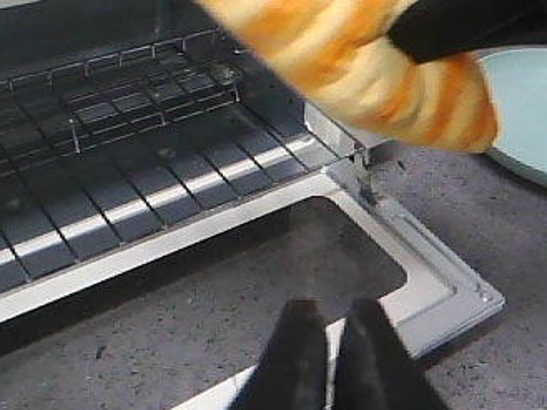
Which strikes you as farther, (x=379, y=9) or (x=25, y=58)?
(x=25, y=58)

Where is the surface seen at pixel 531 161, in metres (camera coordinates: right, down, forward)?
(0.193, -0.032, 0.602)

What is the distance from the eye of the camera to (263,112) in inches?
22.10

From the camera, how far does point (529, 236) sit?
1.780 ft

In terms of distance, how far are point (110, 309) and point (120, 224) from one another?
0.05 m

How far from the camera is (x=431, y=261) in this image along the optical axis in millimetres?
470

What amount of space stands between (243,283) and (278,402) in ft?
1.35

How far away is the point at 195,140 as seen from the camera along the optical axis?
0.53 m

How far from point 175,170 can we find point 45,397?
0.15 meters

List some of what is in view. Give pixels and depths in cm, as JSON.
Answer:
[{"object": "bread", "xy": [336, 37], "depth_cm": 29.7}]

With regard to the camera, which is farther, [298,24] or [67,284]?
[67,284]

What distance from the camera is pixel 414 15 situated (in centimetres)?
29.7

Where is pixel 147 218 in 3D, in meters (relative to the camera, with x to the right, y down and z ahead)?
(-0.071, 0.007, 0.475)

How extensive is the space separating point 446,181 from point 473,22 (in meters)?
0.30

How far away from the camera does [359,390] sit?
8.8 centimetres

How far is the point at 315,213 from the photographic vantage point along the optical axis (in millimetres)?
533

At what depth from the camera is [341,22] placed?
29.6 centimetres

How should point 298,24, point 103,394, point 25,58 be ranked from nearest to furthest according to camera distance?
point 298,24, point 103,394, point 25,58
